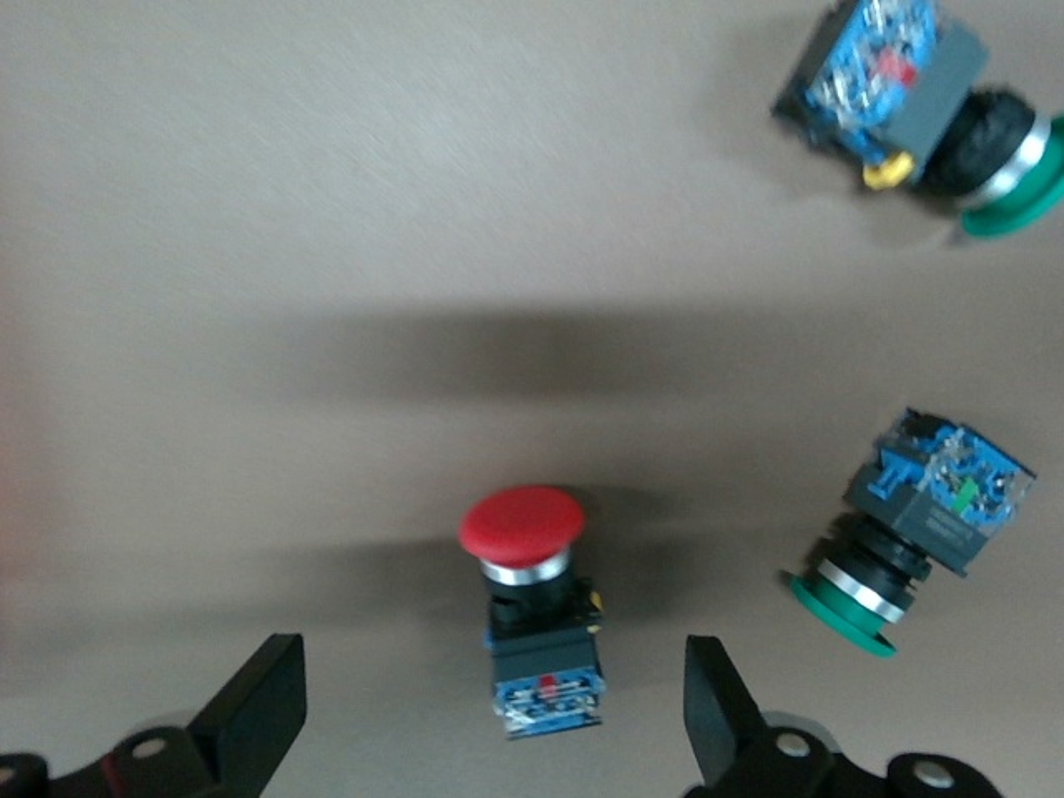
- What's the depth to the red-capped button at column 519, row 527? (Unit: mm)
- Somewhere near 198 millimetres.
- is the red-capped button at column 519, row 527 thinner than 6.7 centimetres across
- Yes.
